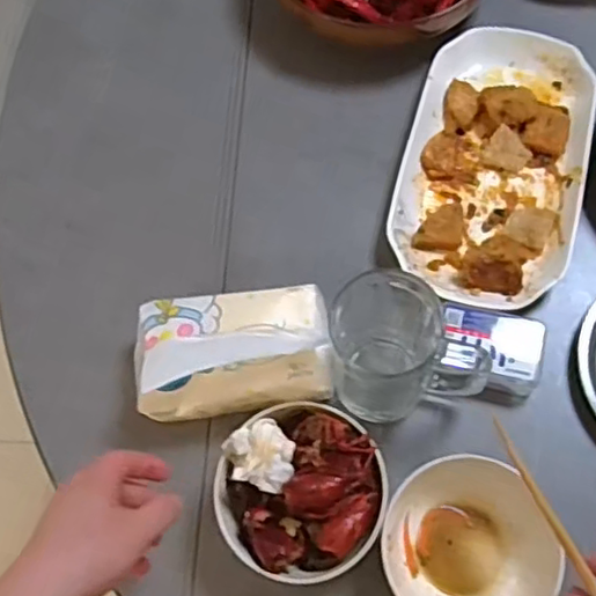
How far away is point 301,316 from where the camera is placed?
0.56 metres

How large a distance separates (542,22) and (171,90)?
379 millimetres

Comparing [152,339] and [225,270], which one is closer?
[152,339]

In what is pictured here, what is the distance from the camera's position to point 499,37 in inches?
26.76

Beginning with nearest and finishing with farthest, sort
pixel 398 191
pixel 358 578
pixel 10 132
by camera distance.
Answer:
pixel 358 578
pixel 398 191
pixel 10 132

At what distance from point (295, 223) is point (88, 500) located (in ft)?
1.03

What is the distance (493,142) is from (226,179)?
24.7cm

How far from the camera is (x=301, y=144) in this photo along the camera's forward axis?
2.248 ft

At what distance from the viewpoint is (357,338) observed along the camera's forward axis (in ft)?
1.92

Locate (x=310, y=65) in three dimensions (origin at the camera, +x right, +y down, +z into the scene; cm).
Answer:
(1.3, -23.1, 71.7)

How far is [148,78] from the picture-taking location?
2.358ft

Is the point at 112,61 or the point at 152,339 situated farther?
the point at 112,61

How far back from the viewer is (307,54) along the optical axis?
0.72 meters

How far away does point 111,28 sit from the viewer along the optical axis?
731 millimetres

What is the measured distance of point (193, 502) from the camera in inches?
22.62

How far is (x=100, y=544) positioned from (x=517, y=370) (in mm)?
326

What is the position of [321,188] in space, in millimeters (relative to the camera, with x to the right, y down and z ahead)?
(21, -101, 666)

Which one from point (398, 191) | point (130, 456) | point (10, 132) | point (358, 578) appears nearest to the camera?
point (130, 456)

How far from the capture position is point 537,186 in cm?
63.9

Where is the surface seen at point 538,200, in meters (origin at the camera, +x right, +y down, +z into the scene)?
(0.213, -0.086, 0.633)

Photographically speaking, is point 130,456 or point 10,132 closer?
point 130,456

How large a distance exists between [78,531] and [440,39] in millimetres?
515

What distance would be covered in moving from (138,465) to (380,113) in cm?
38.3
